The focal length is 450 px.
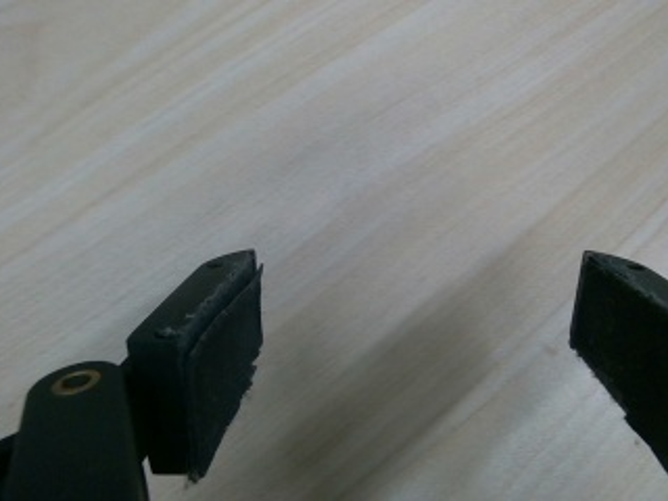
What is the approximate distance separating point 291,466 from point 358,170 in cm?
8.4

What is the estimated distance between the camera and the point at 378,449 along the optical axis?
116mm

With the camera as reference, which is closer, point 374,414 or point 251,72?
point 374,414

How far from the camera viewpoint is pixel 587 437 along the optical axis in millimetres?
116

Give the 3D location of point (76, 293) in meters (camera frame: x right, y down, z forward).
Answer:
(-0.069, 0.011, 0.127)

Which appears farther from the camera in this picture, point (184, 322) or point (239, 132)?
point (239, 132)

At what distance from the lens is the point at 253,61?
0.15 m

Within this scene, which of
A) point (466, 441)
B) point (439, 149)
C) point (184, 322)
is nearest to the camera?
point (184, 322)

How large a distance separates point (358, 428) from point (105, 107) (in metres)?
0.12

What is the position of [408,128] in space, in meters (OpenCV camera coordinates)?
(0.024, -0.038, 0.141)

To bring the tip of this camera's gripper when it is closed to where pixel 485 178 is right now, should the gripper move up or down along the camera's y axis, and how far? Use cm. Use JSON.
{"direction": "up", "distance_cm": 2.9}

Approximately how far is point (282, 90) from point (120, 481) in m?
0.12

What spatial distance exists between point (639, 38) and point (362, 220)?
0.12 m

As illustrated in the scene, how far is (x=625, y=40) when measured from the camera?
15.0 centimetres

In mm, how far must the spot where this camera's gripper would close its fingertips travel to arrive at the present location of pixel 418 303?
18

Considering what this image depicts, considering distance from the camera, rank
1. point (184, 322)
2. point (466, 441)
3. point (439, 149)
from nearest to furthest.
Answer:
point (184, 322) < point (466, 441) < point (439, 149)

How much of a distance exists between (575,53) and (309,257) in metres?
0.12

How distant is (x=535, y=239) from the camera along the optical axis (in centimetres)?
13.1

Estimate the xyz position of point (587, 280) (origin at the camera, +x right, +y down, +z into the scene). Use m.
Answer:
(0.051, 0.006, 0.087)

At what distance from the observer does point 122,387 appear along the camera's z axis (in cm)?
6.5

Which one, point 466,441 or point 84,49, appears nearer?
point 466,441

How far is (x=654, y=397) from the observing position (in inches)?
2.74

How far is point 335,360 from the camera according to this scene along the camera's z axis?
4.81 inches

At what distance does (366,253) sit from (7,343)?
9.6cm

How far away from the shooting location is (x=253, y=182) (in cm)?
13.6

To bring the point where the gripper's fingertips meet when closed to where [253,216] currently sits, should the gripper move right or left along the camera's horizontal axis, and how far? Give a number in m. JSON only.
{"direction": "left", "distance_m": 0.044}

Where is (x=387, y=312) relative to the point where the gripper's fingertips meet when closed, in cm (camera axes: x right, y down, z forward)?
(-0.6, 1.1, 1.4)
